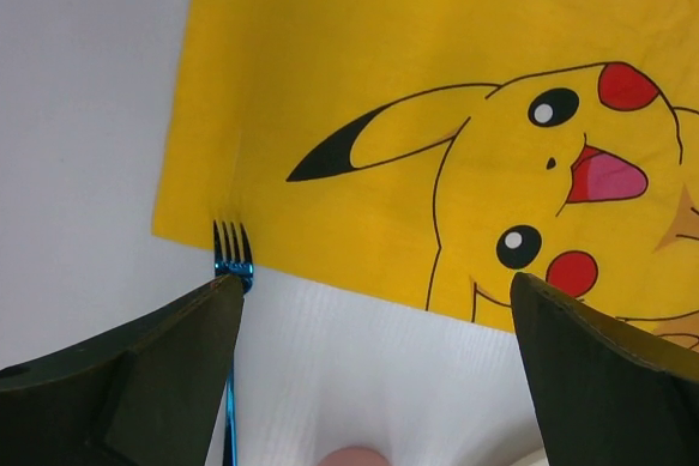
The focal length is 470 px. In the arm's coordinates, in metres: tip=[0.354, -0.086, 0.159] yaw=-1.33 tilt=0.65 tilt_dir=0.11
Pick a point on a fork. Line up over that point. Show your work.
Fork: pixel (234, 260)
Where the gripper would land: (355, 205)
Error right in the image ≈ -0.075 m
Error up in the image ≈ -0.033 m
Image right, in the arm's axes = (cos(yaw), sin(yaw)) = (cos(-1.33), sin(-1.33)) = (0.238, -0.971)
Image up, in the arm's axes = (-sin(yaw), cos(yaw)) = (0.971, 0.238)
Move = error right · image right + error up · image up = -0.075 · (0.238, -0.971) + (-0.033) · (0.971, 0.238) = (-0.050, 0.065) m
New position = tip + move = (0.354, -0.086) + (-0.050, 0.065) = (0.304, -0.021) m
Distance to move = √((-0.050)² + 0.065²) = 0.082 m
Lined up to begin with (within 0.02 m)? 0.082 ≥ 0.02, so no
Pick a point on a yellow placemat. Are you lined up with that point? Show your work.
Yellow placemat: pixel (428, 117)
Where the gripper would land: (355, 205)
Error right in the image ≈ 0.043 m
Error up in the image ≈ 0.052 m
Image right, in the arm's axes = (cos(yaw), sin(yaw)) = (cos(-1.33), sin(-1.33)) = (0.238, -0.971)
Image up, in the arm's axes = (-sin(yaw), cos(yaw)) = (0.971, 0.238)
Move = error right · image right + error up · image up = 0.043 · (0.238, -0.971) + 0.052 · (0.971, 0.238) = (0.061, -0.029) m
New position = tip + move = (0.354, -0.086) + (0.061, -0.029) = (0.415, -0.115) m
Distance to move = √(0.061² + (-0.029)²) = 0.068 m
Lined up (within 0.02 m)? 0.068 ≥ 0.02, so no
